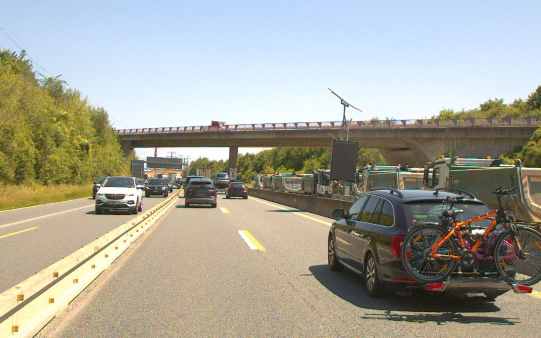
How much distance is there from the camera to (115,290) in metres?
9.38

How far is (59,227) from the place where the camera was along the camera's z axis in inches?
827

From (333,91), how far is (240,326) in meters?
30.7

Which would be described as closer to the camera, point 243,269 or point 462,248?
point 462,248

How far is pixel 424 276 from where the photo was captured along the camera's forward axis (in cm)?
785

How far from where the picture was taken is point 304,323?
748 centimetres

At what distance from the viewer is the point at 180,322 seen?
7240mm

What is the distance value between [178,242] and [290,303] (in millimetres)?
8653

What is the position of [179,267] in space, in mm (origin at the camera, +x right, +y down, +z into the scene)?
(-1607, 1665, 12000)

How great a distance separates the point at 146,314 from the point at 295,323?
1682 mm

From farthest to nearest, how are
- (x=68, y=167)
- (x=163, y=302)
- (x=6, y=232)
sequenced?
(x=68, y=167)
(x=6, y=232)
(x=163, y=302)

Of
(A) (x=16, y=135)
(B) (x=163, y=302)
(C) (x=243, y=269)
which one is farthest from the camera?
(A) (x=16, y=135)

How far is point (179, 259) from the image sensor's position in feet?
42.9

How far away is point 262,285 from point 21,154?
40.1 metres

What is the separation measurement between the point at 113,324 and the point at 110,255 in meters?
4.69

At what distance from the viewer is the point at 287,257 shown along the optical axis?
45.9 feet

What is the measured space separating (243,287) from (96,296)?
218cm

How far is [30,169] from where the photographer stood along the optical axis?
50.7m

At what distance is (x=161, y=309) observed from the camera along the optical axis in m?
7.91

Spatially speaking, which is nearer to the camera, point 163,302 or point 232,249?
point 163,302

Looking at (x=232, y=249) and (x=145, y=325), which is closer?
(x=145, y=325)

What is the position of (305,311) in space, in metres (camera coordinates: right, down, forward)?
(0.41, 1.62, 8.16)

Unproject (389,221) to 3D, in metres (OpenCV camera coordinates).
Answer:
(1.61, 0.68, 9.37)
